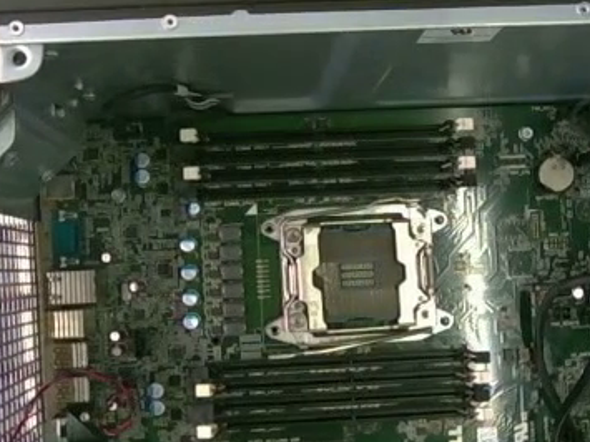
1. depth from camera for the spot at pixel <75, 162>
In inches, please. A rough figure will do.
Somewhere near 14 inches.
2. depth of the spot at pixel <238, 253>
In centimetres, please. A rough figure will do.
Somewhere near 35 centimetres.
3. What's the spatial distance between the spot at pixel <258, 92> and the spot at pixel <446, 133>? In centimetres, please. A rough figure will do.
They're about 11 centimetres apart.
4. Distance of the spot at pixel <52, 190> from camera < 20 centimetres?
Nope.
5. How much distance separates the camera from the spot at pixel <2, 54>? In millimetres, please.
213 millimetres, roughly.
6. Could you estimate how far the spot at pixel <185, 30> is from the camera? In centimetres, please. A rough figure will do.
Around 22 centimetres.
